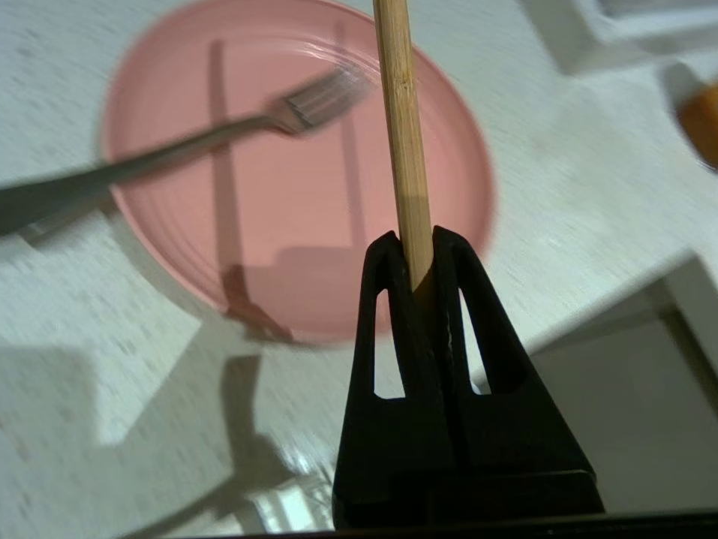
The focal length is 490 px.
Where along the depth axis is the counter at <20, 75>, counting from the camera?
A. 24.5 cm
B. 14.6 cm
A
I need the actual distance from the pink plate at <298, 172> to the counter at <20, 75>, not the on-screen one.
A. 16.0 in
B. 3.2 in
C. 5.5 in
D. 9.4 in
C
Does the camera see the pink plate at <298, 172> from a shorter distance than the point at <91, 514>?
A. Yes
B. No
B
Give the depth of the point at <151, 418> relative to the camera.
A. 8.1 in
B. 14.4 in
A
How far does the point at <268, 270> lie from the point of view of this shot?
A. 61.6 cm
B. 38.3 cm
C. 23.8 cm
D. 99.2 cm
C
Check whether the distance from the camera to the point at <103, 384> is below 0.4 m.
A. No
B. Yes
B
